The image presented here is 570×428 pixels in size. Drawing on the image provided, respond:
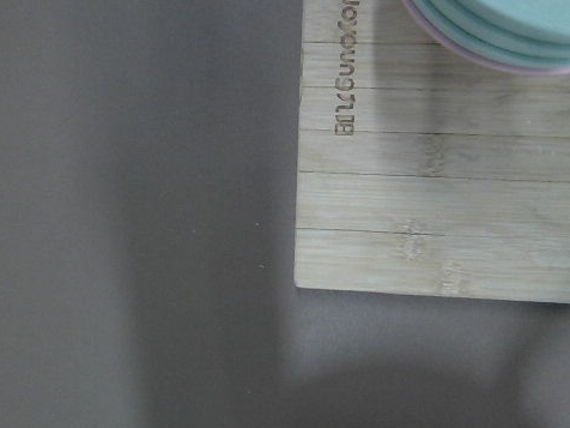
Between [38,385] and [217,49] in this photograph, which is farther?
[38,385]

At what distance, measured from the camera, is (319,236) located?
0.299m

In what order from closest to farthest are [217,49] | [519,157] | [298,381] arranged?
1. [519,157]
2. [217,49]
3. [298,381]

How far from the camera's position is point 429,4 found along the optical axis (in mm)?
205

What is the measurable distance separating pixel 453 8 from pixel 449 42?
0.031 metres

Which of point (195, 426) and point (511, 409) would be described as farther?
point (195, 426)

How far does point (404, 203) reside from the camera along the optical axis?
0.957 feet

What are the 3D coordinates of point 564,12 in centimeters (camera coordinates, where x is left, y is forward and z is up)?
(-10.2, 20.2, 7.4)

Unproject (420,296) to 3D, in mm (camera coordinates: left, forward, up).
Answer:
(-76, 312, -47)

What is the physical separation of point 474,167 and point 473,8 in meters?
0.120

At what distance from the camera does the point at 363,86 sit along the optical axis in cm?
28.6

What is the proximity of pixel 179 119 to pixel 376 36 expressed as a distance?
11.7 centimetres

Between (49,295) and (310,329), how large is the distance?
160 millimetres

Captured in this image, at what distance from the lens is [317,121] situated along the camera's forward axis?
0.291 meters

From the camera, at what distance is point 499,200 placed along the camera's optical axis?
286 millimetres

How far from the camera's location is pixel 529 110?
0.279 meters

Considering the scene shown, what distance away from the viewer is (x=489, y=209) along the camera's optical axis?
28.8 cm

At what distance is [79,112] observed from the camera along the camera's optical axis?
1.048 feet

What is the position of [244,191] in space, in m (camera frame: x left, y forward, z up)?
(0.023, 0.315, 0.013)

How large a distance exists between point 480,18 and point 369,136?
108 millimetres

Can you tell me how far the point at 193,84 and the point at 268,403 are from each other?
191 mm

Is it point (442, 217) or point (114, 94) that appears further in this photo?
point (114, 94)

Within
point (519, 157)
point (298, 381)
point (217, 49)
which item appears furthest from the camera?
point (298, 381)
